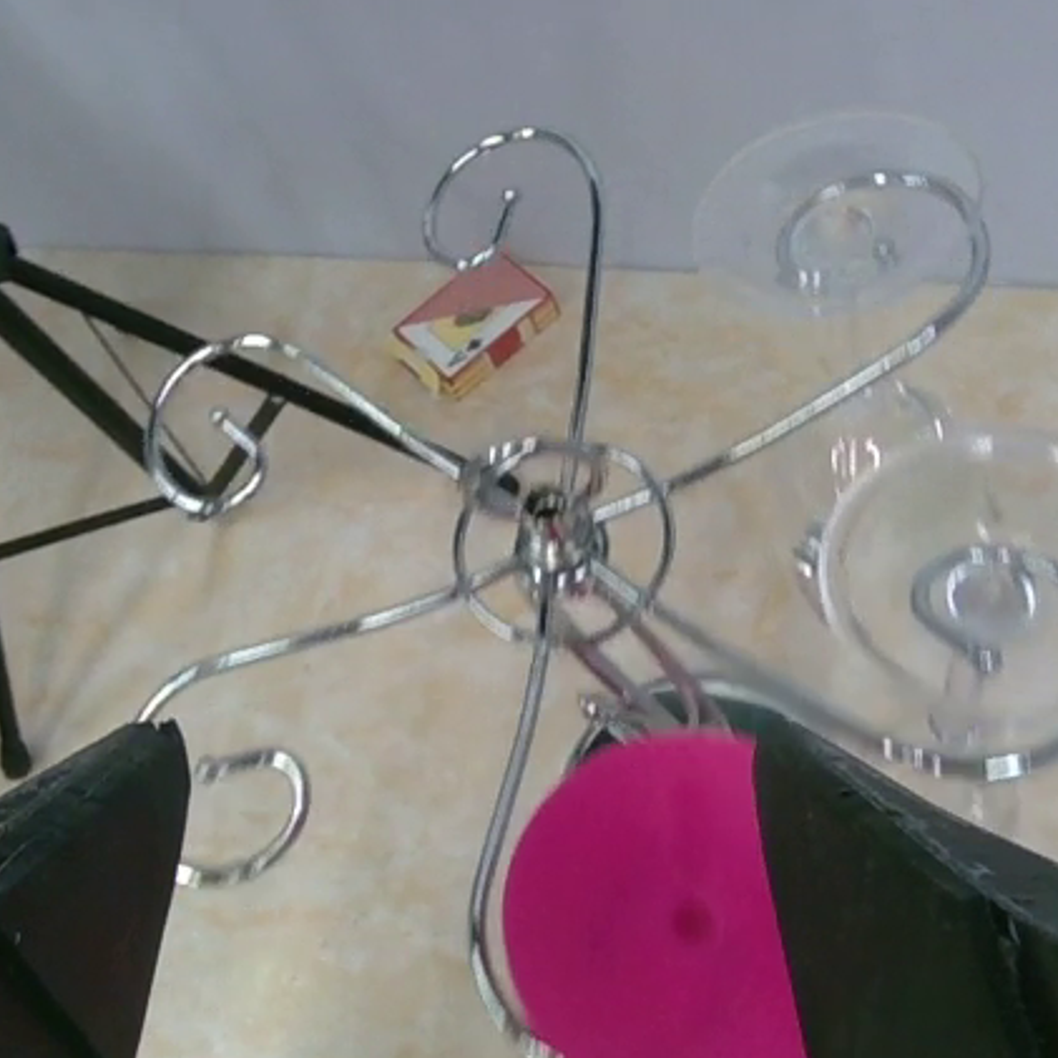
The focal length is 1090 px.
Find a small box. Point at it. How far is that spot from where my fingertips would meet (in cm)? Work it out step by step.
Where the fingertips would meet: pixel (461, 741), depth ≈ 14.9 cm
Small box: pixel (486, 312), depth ≈ 70.5 cm
Forward = object depth − fingertip depth = 70.5 − 14.9 = 55.6 cm
Right of the fingertips ≈ 0.1 cm
Down from the fingertips ≈ -20.0 cm
Distance = √(forward² + right² + down²) = √(55.6² + 0.1² + (-20.0)²) = 59.1 cm
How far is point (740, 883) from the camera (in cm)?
21.7
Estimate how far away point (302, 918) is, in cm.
59.3
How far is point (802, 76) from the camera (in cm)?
54.5
